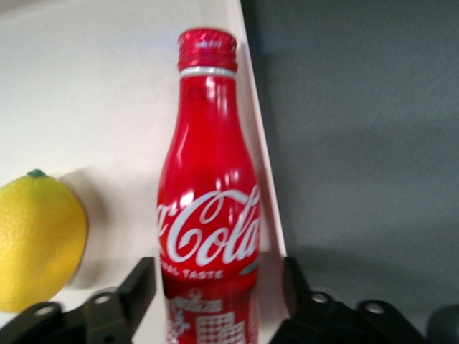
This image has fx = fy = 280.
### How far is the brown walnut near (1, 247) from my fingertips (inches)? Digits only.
No brown walnut in view

